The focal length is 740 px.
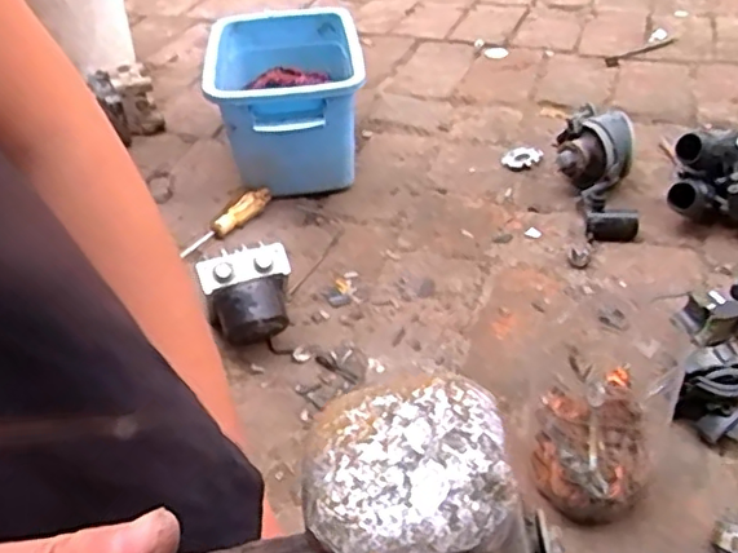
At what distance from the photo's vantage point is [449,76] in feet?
4.19

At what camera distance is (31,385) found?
20.9 centimetres

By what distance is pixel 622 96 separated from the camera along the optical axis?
1.17 meters

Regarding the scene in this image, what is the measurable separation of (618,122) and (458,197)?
22.0cm

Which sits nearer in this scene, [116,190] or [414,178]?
[116,190]

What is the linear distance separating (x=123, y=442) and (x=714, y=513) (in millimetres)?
503

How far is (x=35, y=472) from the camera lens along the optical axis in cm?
21.9

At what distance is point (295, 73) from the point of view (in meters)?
1.07

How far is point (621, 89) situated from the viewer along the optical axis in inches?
46.54

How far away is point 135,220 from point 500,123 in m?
0.89

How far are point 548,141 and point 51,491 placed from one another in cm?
93.7

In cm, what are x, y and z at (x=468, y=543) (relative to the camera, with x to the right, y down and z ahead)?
(1.8, 4.7, 12.9)

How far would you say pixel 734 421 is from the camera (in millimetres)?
605

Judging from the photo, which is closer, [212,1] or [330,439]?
[330,439]

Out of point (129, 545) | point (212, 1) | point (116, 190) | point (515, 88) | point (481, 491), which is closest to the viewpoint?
point (481, 491)

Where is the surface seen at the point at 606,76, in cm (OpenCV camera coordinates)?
(39.7, -33.3, 121.9)

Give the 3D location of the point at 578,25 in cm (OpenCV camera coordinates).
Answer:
(41.2, -49.4, 143.8)

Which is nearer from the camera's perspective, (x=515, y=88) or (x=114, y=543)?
(x=114, y=543)

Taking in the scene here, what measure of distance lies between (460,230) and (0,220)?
0.73 m

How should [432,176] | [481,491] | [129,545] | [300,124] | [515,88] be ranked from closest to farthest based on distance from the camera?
[481,491]
[129,545]
[300,124]
[432,176]
[515,88]

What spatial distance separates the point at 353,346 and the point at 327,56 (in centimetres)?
52.2

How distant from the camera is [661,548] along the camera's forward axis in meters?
0.55

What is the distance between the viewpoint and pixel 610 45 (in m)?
1.34
